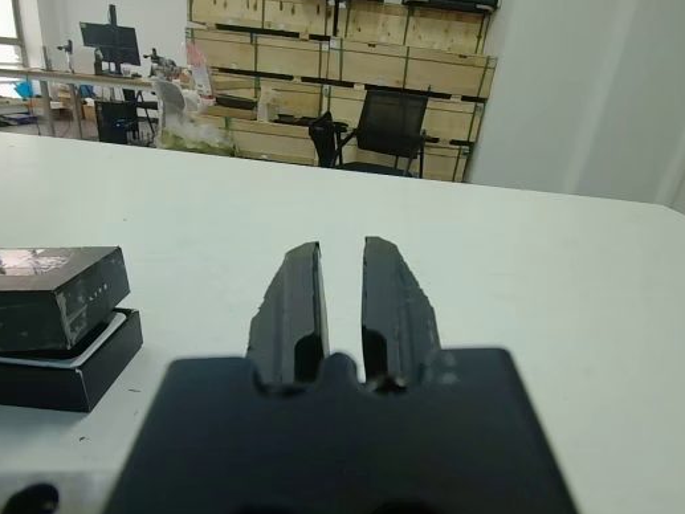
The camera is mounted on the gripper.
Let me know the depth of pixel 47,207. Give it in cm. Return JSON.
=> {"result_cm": 38.2}
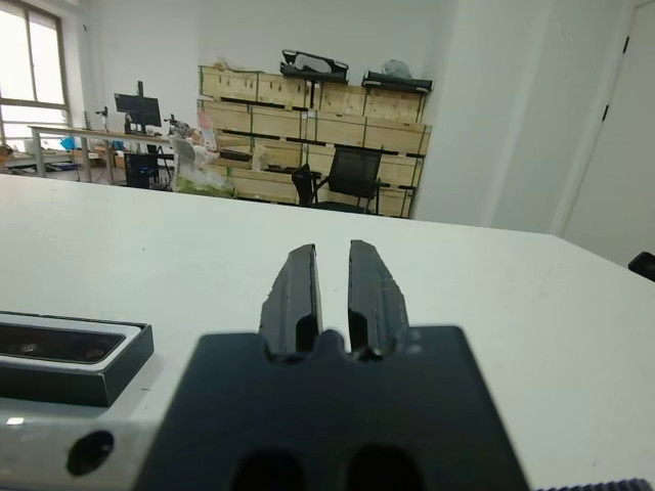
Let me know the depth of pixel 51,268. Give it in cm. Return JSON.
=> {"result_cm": 28.9}
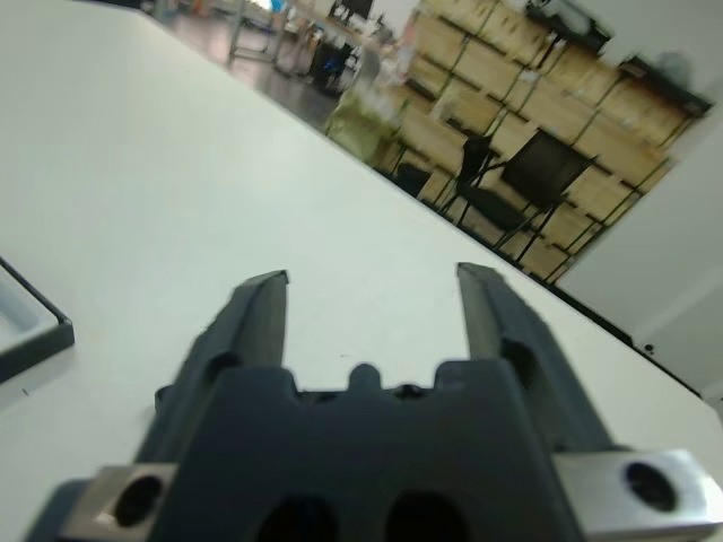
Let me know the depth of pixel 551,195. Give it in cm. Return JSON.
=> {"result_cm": 205.4}
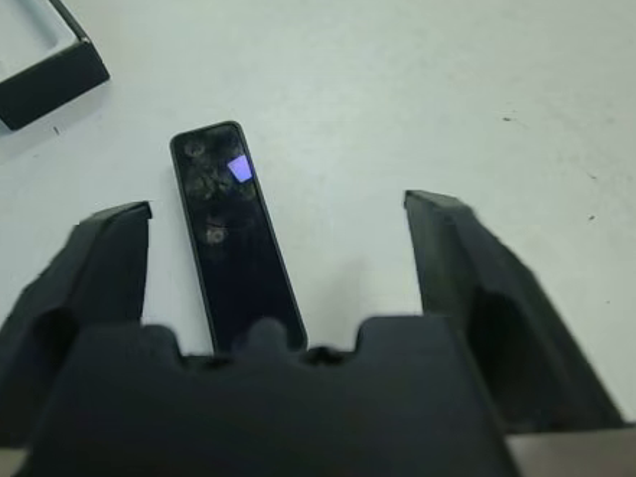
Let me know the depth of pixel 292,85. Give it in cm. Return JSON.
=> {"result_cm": 18.8}
